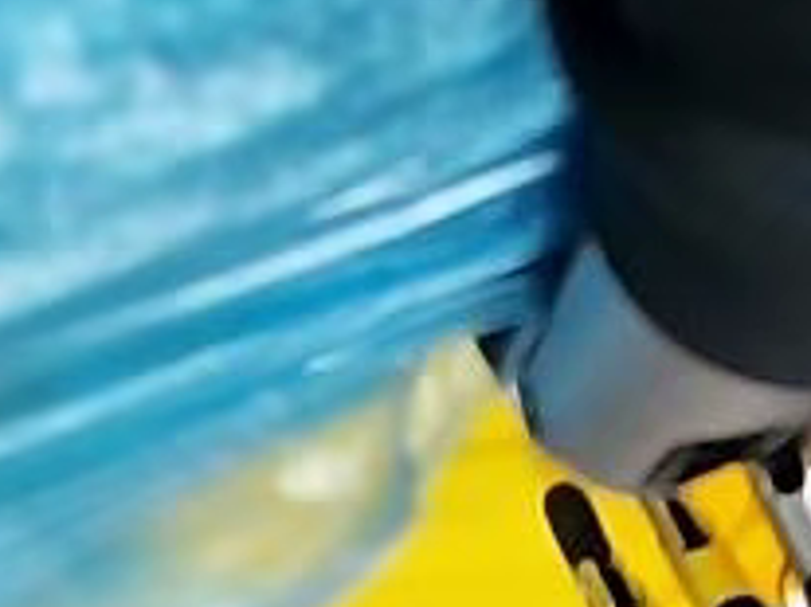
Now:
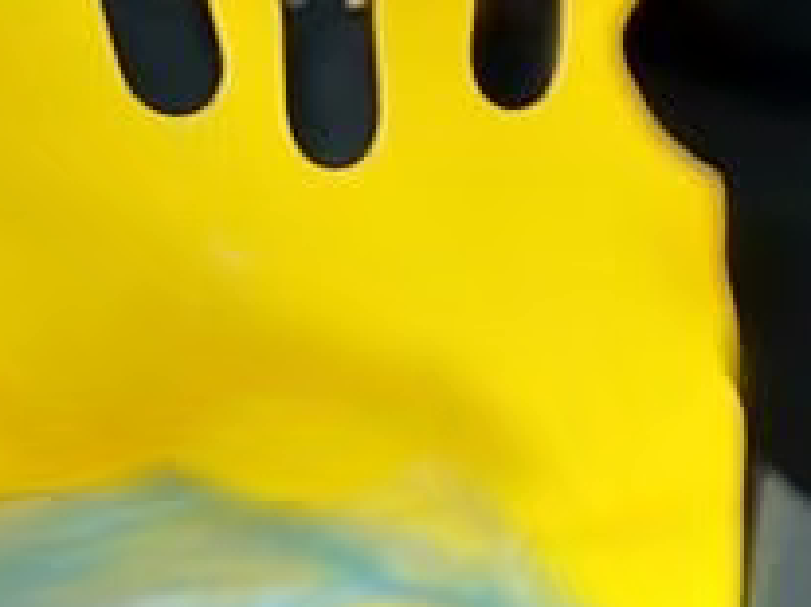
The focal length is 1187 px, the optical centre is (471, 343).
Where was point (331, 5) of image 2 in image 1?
moved
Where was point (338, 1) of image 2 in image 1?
moved
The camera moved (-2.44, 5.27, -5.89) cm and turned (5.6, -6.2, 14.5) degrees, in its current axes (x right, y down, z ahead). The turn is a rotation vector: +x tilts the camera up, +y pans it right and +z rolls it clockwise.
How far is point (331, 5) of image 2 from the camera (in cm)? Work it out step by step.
Match in image 1: it moved, so can't triangulate
Depth ≈ 16.0 cm
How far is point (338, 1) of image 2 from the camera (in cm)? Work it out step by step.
Match in image 1: it moved, so can't triangulate
Depth ≈ 15.9 cm
